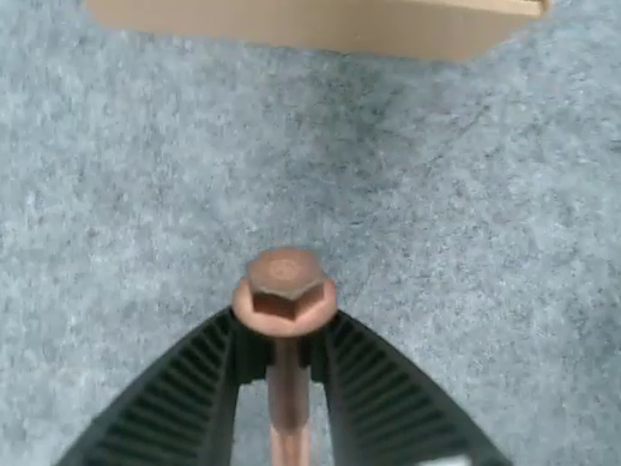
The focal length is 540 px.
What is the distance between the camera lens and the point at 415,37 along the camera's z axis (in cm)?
25.4

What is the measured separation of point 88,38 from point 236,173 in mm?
91

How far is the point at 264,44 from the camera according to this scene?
0.881 feet

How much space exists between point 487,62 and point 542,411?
19.4 cm

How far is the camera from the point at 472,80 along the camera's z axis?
29.2cm

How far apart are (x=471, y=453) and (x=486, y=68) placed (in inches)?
10.04

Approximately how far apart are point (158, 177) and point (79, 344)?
0.084 meters

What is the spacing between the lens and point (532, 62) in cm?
30.0

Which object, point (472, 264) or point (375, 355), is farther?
point (472, 264)

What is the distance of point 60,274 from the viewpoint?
0.247 metres

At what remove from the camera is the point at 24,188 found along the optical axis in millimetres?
244

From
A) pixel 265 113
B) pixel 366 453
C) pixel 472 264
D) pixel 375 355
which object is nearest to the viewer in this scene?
pixel 366 453

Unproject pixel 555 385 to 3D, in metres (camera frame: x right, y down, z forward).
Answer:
(0.136, 0.084, 0.302)

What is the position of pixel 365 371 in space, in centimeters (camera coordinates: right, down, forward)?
(1.0, 2.6, 10.3)

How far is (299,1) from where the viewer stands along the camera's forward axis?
0.219m

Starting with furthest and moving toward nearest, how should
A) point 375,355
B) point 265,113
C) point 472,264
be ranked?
point 472,264 → point 265,113 → point 375,355

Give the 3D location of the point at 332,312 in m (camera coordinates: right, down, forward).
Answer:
(0.005, 0.018, 0.121)

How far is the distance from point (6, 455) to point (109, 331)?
0.068m

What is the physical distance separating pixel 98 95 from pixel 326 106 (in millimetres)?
109

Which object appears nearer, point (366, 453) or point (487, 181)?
point (366, 453)

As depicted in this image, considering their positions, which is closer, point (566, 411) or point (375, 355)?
point (375, 355)

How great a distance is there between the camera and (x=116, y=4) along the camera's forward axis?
0.750 ft

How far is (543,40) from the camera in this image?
0.989 feet
